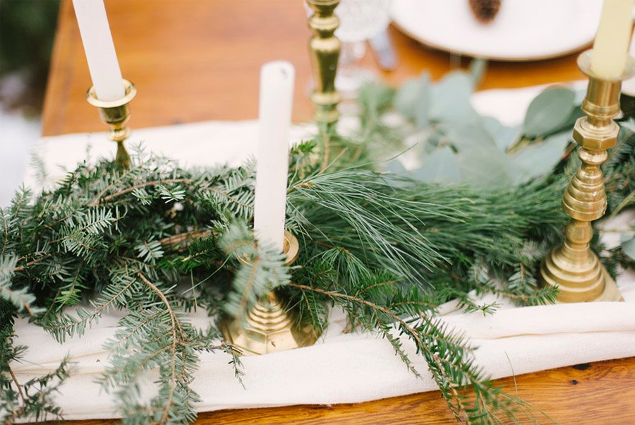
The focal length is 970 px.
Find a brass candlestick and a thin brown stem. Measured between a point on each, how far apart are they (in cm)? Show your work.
Brass candlestick: pixel (270, 320), depth ≈ 72.8 cm
Thin brown stem: pixel (134, 188), depth ≈ 72.1 cm
Gap across the image ≈ 14.1 cm
Depth gap = 72.8 - 72.1 = 0.7 cm
Distance = √(gap across the image² + depth gap²) = √(14.1² + 0.7²) = 14.1 cm
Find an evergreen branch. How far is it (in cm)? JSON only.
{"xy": [172, 346], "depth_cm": 67.2}
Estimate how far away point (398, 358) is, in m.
0.72
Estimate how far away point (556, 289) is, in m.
0.74
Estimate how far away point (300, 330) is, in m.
0.74
